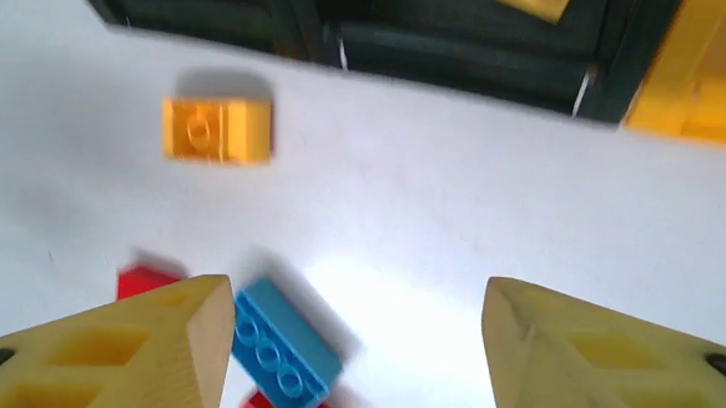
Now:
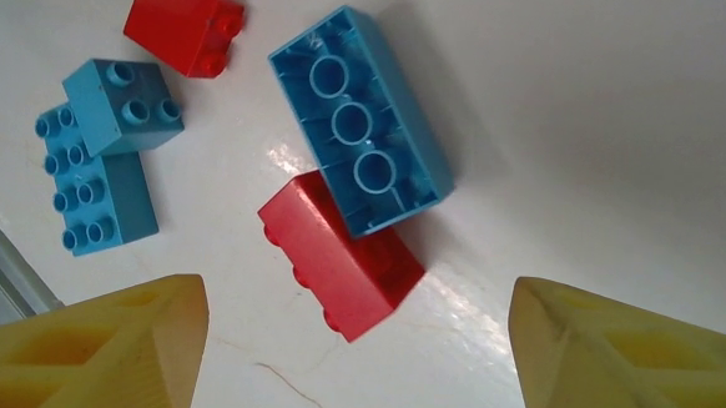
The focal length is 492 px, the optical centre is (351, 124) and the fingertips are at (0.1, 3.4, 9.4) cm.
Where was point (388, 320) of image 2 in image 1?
out of view
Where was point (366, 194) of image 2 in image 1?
[292, 395]
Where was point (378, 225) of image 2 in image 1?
out of view
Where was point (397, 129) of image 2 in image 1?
[296, 350]
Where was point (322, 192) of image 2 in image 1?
[265, 405]
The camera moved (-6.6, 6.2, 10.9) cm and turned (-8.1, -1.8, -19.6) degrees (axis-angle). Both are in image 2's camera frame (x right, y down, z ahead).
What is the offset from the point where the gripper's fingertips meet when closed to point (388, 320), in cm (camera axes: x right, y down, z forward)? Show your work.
Same point in image 1: out of view, so can't triangulate
Depth ~ 17.0 cm
Right of the camera = (x - centre x) * depth / focal length = (388 - 351) * 17.0 / 492 = 1.3 cm
Down from the camera = (y - centre y) * depth / focal length = (320 - 124) * 17.0 / 492 = 6.8 cm
Offset = (right, down, depth) - fingertips = (1.3, 6.8, 17.0) - (0.1, 3.4, 9.4) = (1.2, 3.4, 7.6) cm
Would closing now pinch that exact spot? no
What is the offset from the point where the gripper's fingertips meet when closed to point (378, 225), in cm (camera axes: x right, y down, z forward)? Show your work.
Same point in image 1: out of view, so can't triangulate
Depth ~ 14.3 cm
Right of the camera = (x - centre x) * depth / focal length = (378 - 351) * 14.3 / 492 = 0.8 cm
Down from the camera = (y - centre y) * depth / focal length = (225 - 124) * 14.3 / 492 = 2.9 cm
Offset = (right, down, depth) - fingertips = (0.8, 2.9, 14.3) - (0.1, 3.4, 9.4) = (0.7, -0.5, 4.9) cm
Would closing now pinch that exact spot? no
